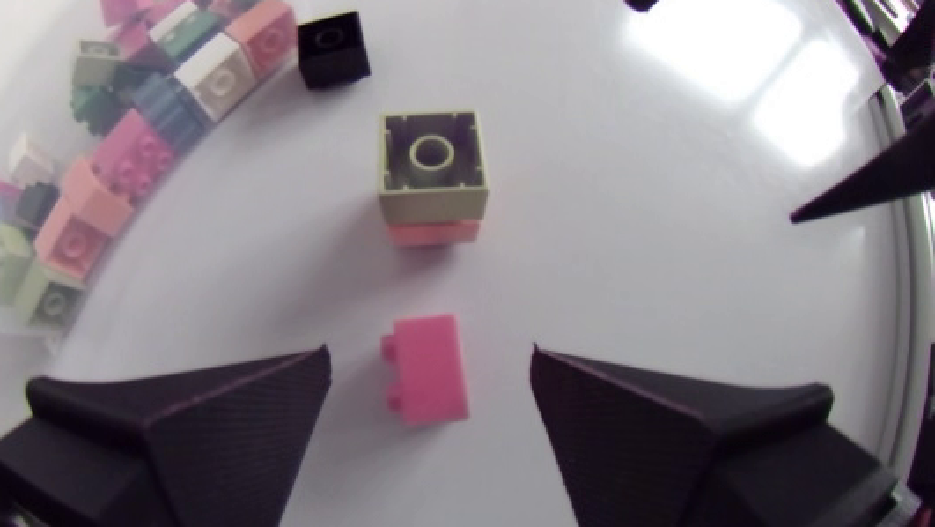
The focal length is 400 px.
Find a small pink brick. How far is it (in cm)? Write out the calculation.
Position in the image: (455, 231)
Edge pixels: (390, 237), (478, 231)
Size in pixels = √((478 − 390)² + (237 − 231)²) = 88 px
Real size ≈ 3.1 cm
Depth = focal length × real size / size in pixels = 400 × 3.1 / 88 = 14.1 cm
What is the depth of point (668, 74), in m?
0.18
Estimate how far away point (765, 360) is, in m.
0.14
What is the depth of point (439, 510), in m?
0.13
